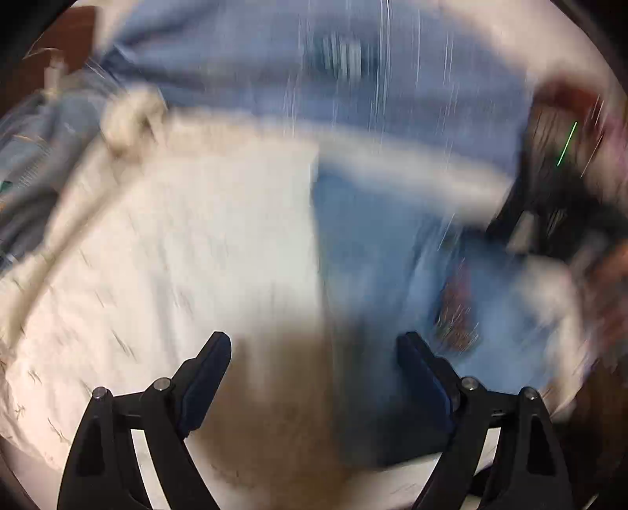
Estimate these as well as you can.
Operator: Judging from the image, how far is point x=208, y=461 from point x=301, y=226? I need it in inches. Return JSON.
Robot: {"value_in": 7.2}
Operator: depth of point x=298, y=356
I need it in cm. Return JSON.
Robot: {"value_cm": 13.8}
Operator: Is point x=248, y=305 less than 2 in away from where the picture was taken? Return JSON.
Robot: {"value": false}
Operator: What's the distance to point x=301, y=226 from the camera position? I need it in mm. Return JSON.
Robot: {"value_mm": 199}
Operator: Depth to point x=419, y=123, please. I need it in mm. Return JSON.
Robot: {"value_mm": 381}
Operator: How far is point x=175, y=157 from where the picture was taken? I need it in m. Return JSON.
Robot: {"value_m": 0.249}
